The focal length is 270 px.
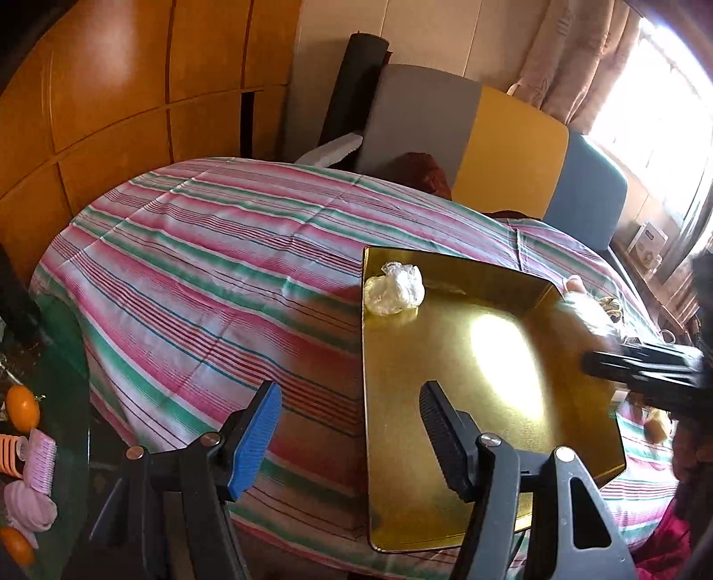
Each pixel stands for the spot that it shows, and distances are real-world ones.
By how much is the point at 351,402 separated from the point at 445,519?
0.13 meters

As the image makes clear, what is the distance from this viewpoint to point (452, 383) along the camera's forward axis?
0.25m

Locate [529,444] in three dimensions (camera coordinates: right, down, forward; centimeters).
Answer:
(18.1, 13.4, 21.0)

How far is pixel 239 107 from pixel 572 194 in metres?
1.34

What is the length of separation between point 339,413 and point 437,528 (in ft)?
0.42

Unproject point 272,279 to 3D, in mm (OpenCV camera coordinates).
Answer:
(-89, -36, 305)

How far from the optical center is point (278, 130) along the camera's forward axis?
1106 millimetres

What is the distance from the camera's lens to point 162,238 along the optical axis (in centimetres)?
32.9

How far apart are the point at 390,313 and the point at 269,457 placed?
176mm

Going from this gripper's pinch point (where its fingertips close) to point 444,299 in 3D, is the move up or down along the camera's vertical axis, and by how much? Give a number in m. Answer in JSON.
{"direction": "up", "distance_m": 0.050}

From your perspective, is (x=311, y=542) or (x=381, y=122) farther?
(x=381, y=122)

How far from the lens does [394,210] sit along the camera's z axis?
45.4 cm

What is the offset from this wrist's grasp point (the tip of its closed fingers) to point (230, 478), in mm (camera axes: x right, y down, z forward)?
(-33, 12, -70)

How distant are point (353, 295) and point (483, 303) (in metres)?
0.17

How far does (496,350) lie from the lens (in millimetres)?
283

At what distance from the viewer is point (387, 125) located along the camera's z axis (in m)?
0.84

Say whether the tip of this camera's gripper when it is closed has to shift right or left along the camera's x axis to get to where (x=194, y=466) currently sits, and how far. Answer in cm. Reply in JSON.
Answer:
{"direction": "left", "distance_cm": 4.4}

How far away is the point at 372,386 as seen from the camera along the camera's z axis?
0.23 meters

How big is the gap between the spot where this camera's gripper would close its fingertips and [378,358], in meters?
0.13

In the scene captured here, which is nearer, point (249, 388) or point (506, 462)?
point (506, 462)

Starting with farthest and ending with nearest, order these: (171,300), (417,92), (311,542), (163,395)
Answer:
(417,92), (171,300), (163,395), (311,542)

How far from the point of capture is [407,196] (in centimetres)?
50.0

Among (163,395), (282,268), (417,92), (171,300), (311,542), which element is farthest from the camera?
(417,92)

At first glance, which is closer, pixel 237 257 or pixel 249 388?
pixel 249 388

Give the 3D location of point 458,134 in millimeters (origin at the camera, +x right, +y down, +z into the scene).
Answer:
(387, -634, 779)

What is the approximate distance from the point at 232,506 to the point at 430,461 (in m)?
0.16

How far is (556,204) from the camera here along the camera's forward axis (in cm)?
76.7
